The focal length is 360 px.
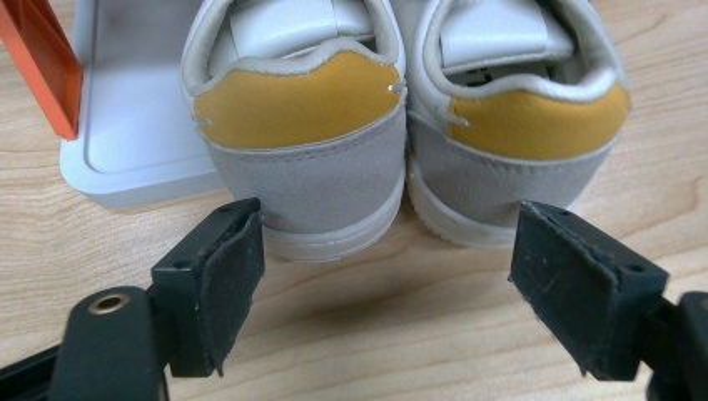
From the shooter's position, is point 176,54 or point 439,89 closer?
point 439,89

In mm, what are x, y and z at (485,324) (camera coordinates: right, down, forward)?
(48, 46, 133)

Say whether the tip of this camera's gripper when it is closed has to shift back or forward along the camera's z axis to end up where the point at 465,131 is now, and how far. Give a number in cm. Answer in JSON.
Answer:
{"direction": "back", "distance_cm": 1.8}

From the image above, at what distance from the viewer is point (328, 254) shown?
10.6 centimetres

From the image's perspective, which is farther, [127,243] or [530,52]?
[127,243]

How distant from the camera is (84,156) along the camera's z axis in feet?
0.489

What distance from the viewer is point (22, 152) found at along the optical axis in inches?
6.36

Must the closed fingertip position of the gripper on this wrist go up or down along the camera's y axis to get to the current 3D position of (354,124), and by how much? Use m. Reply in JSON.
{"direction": "up", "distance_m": 0.023}

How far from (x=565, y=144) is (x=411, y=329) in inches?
3.16

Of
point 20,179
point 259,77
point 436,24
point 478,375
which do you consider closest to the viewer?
point 259,77

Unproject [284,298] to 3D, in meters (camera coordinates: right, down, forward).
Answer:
(-0.026, 0.037, 0.136)

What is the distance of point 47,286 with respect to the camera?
0.137m

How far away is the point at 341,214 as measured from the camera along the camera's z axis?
94mm

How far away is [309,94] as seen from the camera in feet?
0.221

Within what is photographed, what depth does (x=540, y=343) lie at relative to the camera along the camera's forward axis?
0.130 metres

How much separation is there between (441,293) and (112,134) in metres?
0.153

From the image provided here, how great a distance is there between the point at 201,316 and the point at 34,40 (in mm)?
148

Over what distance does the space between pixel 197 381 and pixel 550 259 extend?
0.385 feet

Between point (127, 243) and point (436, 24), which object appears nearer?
point (436, 24)

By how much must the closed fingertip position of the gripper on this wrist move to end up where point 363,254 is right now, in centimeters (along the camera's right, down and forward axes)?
(-0.6, 1.4, 3.0)

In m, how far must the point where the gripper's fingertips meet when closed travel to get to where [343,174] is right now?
0.031

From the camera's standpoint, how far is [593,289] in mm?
69

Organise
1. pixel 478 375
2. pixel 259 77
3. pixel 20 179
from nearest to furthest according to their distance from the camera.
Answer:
pixel 259 77
pixel 478 375
pixel 20 179

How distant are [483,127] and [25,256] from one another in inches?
6.87

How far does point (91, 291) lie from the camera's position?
0.137 metres

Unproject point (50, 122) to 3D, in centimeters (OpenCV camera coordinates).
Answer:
(-12.3, -3.2, 14.6)

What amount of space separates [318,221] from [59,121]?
0.419ft
